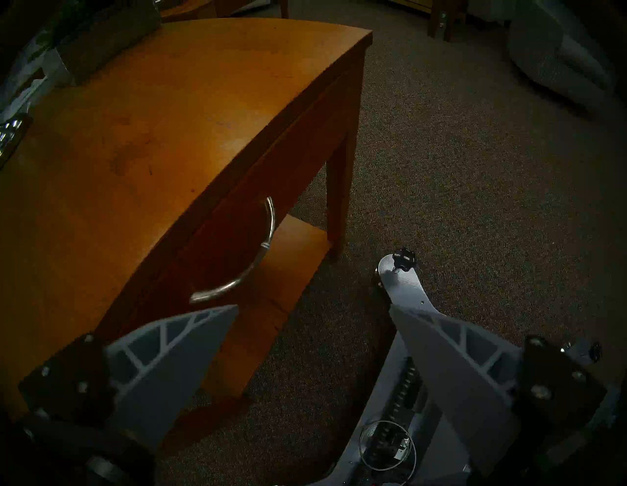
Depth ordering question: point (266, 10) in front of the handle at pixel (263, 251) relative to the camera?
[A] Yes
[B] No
B
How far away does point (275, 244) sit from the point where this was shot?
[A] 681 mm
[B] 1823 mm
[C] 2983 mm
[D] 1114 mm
A
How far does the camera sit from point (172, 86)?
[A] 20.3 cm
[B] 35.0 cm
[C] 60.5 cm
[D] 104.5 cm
A
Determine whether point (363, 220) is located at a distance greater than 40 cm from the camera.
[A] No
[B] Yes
B
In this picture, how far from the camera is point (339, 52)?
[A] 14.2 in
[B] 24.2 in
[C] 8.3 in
C
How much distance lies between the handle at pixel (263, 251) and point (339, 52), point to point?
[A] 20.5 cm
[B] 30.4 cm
A
